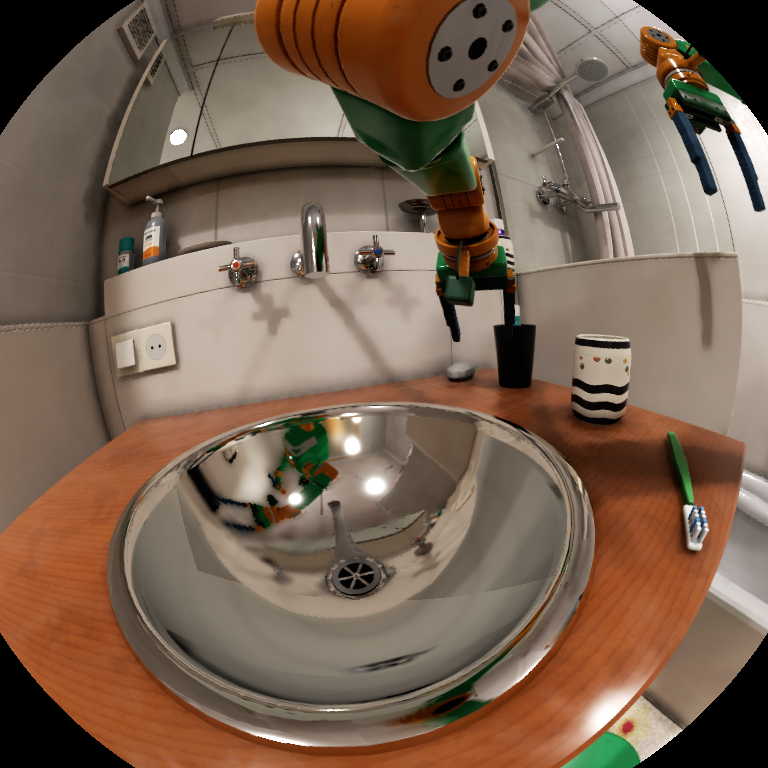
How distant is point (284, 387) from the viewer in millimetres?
501

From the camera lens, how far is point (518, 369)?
16.55 inches

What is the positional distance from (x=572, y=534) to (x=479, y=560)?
0.131 metres

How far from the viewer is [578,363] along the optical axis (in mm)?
261

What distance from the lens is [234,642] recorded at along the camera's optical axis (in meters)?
0.112

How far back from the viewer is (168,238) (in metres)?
0.436

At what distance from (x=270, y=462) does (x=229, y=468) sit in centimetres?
6.1

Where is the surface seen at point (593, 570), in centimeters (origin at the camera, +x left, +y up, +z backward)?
(-10.6, -9.4, -8.8)

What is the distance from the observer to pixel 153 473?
218 millimetres

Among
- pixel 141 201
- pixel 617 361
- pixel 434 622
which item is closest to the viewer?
pixel 434 622

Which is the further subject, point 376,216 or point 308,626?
point 376,216

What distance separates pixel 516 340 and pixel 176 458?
50.2 cm

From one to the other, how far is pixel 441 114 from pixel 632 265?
486mm

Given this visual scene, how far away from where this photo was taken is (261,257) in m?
0.440

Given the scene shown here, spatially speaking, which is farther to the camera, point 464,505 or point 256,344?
point 256,344

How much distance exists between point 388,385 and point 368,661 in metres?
0.454

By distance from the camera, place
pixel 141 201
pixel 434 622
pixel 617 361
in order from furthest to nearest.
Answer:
1. pixel 141 201
2. pixel 617 361
3. pixel 434 622

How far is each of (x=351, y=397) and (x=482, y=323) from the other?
34.9 cm

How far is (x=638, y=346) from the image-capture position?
0.330 m

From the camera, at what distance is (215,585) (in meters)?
0.170

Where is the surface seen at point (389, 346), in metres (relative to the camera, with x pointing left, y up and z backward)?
(-0.011, 0.075, -0.545)

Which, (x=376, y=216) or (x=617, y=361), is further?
(x=376, y=216)

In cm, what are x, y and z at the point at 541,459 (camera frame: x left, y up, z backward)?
(-13.6, -6.5, -20.5)
